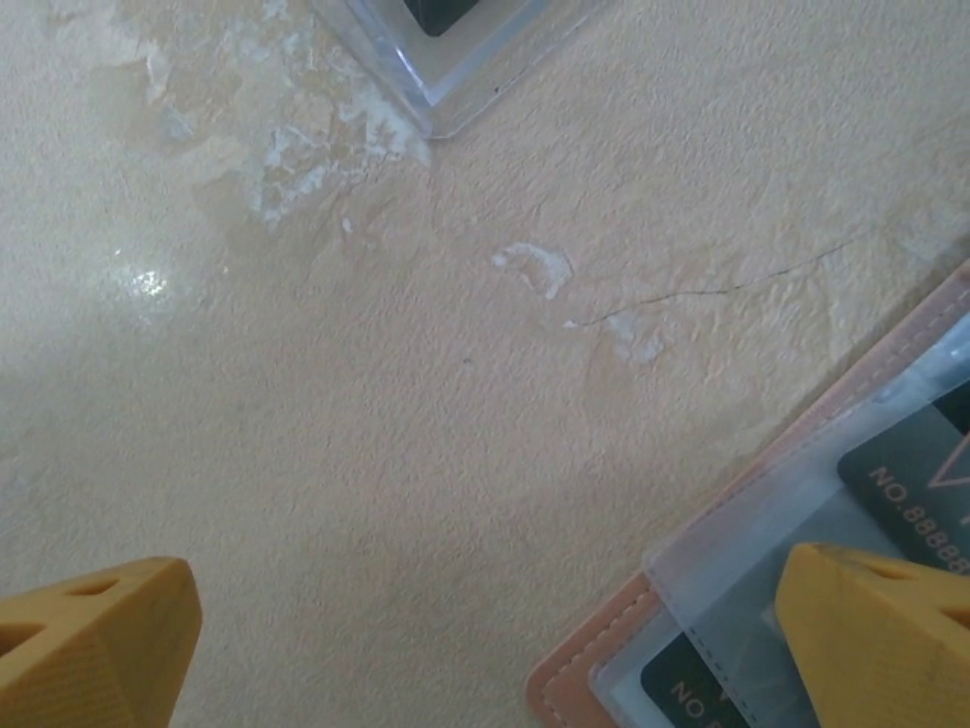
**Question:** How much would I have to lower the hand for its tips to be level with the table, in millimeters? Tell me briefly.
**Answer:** The drop is 15 millimetres.

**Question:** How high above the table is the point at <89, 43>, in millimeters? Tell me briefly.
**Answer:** Its height is 0 millimetres.

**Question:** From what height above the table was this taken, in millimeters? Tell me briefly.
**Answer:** It's 110 millimetres up.

